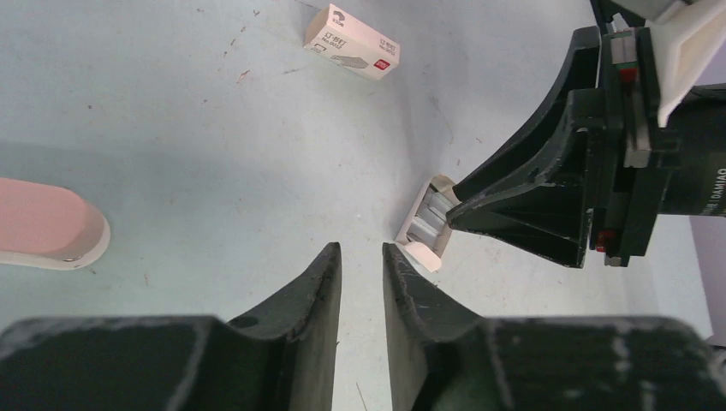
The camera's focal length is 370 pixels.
deeper of the point at (288, 303) and the point at (674, 58)	the point at (674, 58)
the point at (92, 297) camera distance	5.9 in
the point at (544, 240) depth value	8.2 in
farther object (the point at (227, 22) | the point at (104, 74))	the point at (227, 22)
the point at (419, 342) depth	2.6 in
straight-line distance the point at (544, 240) to the point at (288, 303)	6.7 in
Distance (the point at (227, 22), the point at (104, 74))	2.8 in
3D distance between the point at (674, 58) and the point at (419, 342)	5.1 in
